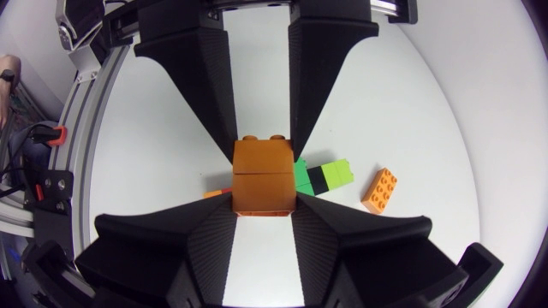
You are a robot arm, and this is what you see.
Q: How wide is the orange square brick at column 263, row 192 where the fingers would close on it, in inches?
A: About 0.8 in
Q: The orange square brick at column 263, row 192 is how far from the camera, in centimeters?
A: About 10.0 cm
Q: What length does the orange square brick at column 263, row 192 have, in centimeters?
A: About 3.3 cm
